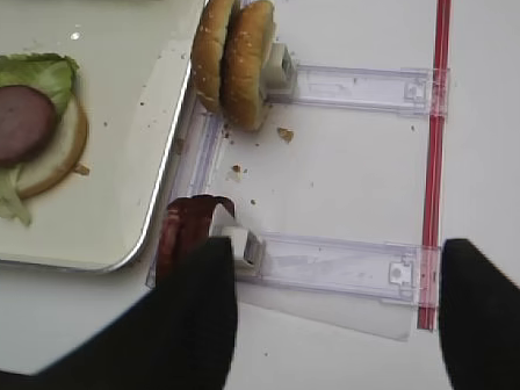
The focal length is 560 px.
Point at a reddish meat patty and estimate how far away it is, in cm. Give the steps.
Position in the image: (14, 118)
Edges: (2, 166), (22, 86)
Size in pixels = √((22 - 2)² + (166 - 86)²) = 82 px
True size ≈ 5.8 cm
Depth = focal length · true size / size in pixels = 560 · 5.8 / 82 = 39.6 cm
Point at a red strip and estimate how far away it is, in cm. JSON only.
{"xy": [426, 313], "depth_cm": 35.6}
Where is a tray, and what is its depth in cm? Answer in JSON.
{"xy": [130, 43], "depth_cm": 45.9}
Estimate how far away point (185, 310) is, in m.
0.088
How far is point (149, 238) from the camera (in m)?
0.389
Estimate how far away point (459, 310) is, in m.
0.103
